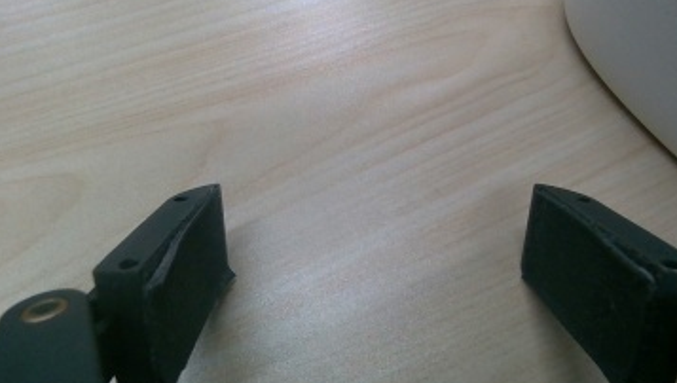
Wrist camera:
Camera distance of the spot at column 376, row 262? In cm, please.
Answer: Looks like 11.6 cm.
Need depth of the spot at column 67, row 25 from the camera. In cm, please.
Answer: 15.8 cm.
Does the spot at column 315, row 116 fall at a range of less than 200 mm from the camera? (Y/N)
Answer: Y.
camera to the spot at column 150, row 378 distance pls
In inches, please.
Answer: The depth is 2.6 in.
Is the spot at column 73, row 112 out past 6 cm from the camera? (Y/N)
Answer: Y.
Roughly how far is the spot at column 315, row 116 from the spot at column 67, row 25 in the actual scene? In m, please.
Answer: approx 0.108 m
